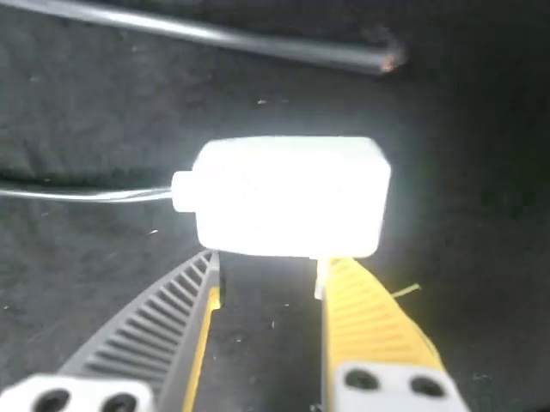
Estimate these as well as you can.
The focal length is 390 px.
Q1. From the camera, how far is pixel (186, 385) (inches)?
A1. The depth is 3.3 in.

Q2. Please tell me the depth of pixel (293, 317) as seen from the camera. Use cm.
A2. Approximately 15.2 cm.

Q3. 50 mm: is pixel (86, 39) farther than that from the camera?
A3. yes

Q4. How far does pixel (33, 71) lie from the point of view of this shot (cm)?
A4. Around 10.8 cm.

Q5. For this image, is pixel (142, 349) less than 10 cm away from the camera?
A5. yes

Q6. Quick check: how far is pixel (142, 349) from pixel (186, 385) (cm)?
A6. Around 1.2 cm.

